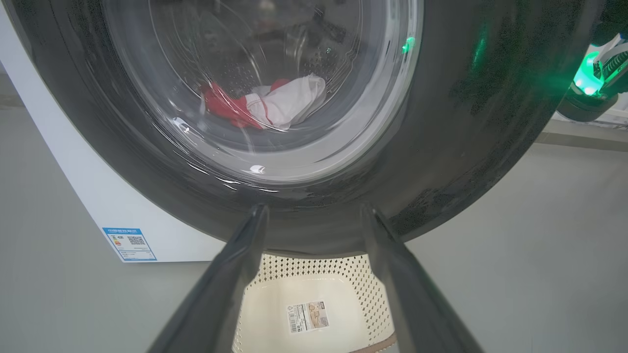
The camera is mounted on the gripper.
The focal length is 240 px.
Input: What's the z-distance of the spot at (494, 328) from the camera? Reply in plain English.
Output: Its depth is about 0.502 m.
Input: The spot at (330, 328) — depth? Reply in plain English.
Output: Maybe 0.472 m.
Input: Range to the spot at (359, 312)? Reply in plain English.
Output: I'd estimate 0.498 m.
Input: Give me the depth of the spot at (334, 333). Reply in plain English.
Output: The depth is 0.466 m.
